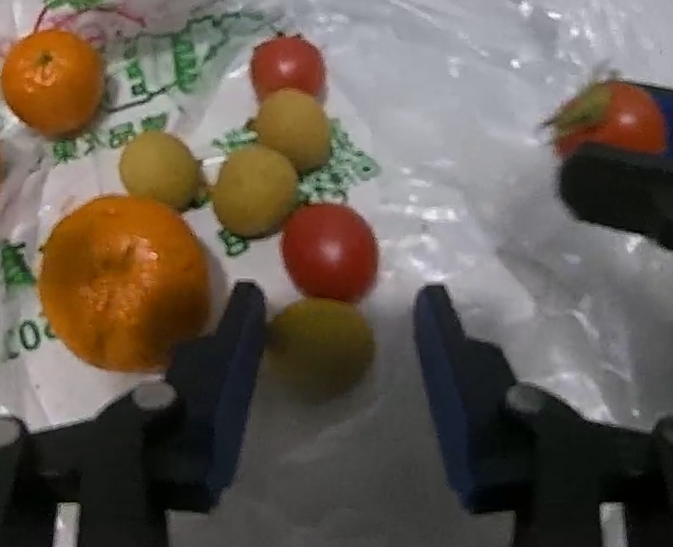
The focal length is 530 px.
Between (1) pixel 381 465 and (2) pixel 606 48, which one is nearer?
(1) pixel 381 465

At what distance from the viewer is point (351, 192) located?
0.170m

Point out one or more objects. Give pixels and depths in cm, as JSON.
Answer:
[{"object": "yellow fruit", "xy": [320, 344], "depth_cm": 12.4}, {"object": "bag", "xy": [424, 28], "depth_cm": 18.9}, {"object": "big orange", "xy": [124, 282], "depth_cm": 11.1}]

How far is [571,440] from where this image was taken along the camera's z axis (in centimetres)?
7.1

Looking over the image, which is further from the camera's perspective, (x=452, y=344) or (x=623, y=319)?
(x=623, y=319)

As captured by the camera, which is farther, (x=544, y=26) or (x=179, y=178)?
(x=544, y=26)

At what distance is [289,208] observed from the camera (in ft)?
0.497

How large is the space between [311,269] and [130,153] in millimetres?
67

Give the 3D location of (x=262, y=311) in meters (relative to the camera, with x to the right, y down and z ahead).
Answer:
(-0.017, 0.009, 0.120)

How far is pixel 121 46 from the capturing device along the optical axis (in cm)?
19.0

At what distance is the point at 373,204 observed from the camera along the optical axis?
0.552 ft

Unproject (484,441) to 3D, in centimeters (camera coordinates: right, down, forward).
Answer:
(2.2, 2.7, 7.6)

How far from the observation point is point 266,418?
0.135m

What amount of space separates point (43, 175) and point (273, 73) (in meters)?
0.093

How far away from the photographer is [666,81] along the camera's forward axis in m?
0.212

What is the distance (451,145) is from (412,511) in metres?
0.121

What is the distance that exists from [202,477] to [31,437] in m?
0.030

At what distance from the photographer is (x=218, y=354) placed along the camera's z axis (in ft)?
0.321
